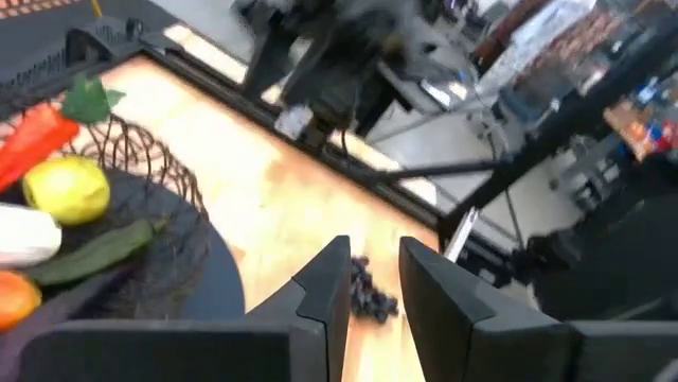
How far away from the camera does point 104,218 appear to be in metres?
0.410

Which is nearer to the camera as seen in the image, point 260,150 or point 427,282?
point 427,282

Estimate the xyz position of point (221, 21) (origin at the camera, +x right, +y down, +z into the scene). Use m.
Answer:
(-0.924, -1.328, 2.626)

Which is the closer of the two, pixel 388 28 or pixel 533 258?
pixel 388 28

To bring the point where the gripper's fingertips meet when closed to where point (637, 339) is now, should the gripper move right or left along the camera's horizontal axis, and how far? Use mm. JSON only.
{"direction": "right", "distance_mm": 19}

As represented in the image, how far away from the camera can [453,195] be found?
9.405 feet

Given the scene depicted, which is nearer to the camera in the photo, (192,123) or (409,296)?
(409,296)

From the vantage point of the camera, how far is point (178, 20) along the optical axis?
7.668 feet

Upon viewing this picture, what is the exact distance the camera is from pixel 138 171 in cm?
47.1

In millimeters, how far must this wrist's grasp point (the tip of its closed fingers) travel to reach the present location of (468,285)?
42

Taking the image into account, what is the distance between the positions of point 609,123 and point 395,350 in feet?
15.723

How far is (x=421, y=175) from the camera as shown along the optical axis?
71.6cm

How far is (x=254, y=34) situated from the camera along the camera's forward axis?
295 millimetres

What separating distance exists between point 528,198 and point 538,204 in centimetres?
15.7

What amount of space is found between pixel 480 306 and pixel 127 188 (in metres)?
0.492

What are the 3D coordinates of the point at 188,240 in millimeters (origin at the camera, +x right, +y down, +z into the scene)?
(-173, 52, 384)

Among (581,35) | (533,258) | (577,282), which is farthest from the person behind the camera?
(581,35)

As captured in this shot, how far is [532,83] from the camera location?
4.340m

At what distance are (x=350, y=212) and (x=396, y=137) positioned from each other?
254.1 cm

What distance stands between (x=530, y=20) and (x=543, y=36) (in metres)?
0.318

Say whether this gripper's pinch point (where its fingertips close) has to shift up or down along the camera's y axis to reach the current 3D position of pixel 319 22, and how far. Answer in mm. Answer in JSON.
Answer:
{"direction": "up", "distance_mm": 148}

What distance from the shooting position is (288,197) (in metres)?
0.617

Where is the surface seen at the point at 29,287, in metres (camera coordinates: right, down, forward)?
(-0.273, 0.081, 0.297)

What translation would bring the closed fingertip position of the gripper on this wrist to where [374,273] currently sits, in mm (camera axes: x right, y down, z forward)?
(48, 122, 504)

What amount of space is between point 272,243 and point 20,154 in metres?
0.312

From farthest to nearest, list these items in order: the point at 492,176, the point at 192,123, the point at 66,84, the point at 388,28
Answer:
the point at 492,176 > the point at 192,123 > the point at 66,84 > the point at 388,28

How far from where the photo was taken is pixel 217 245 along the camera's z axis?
1.573 ft
